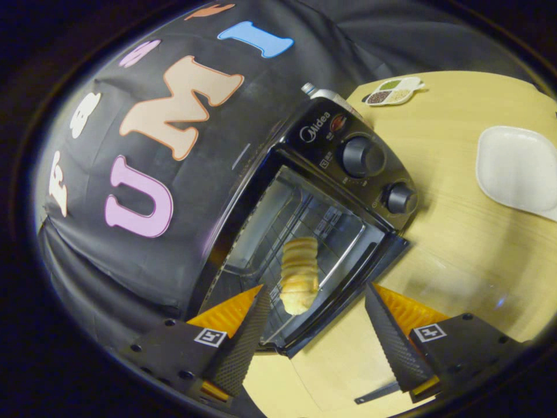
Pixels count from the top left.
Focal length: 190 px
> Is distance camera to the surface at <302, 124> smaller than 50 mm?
no
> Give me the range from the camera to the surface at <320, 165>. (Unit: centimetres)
12.6 cm
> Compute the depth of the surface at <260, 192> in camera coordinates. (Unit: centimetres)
12.9 cm
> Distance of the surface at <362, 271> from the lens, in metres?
0.190 m
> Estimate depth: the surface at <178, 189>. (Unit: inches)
23.5 in
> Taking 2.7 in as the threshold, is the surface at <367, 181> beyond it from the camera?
yes
